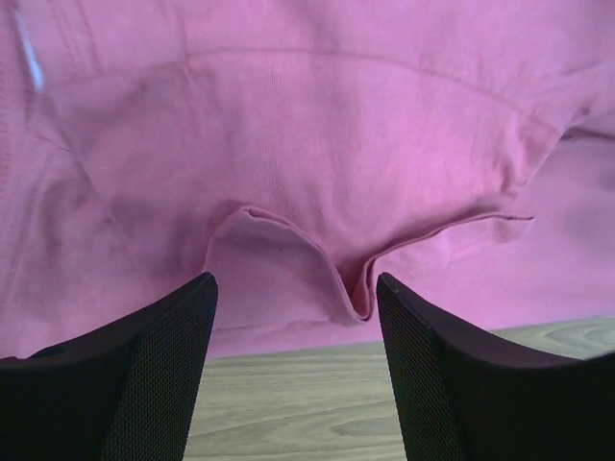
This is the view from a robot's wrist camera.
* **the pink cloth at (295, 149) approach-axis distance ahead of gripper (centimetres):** 4.8
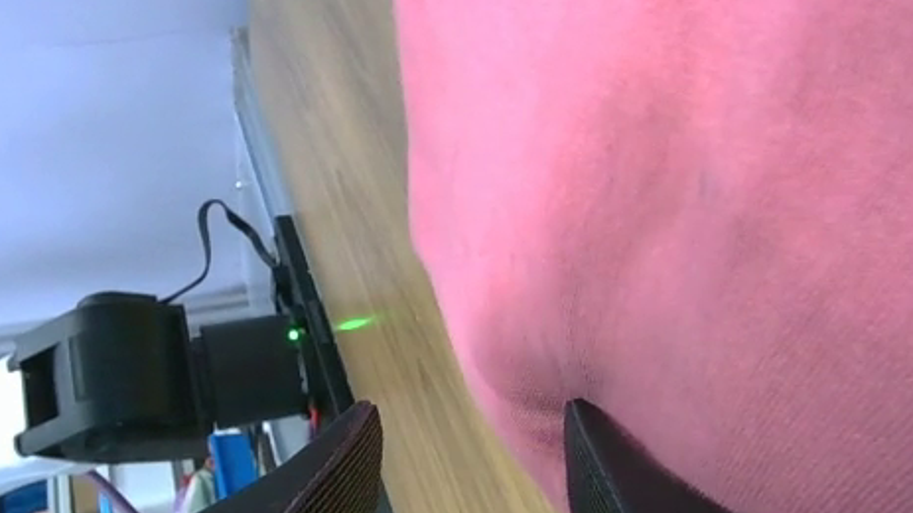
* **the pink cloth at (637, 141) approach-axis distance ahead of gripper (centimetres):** 0.7
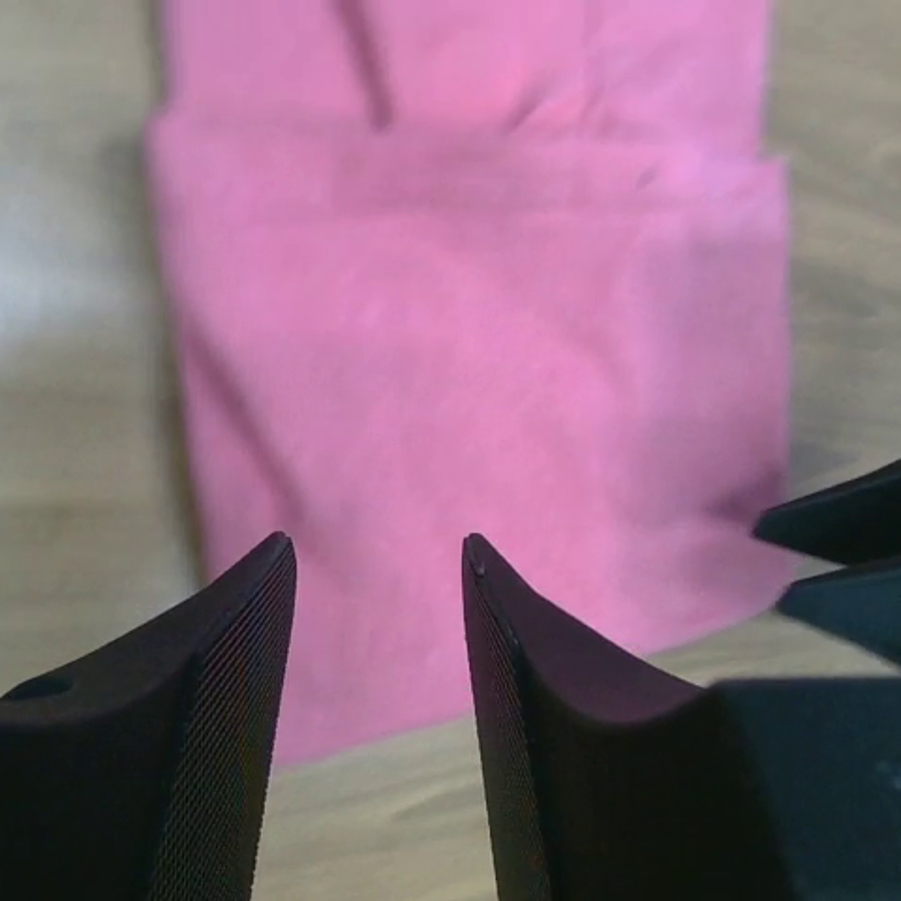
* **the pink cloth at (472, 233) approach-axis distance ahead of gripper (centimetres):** 13.7
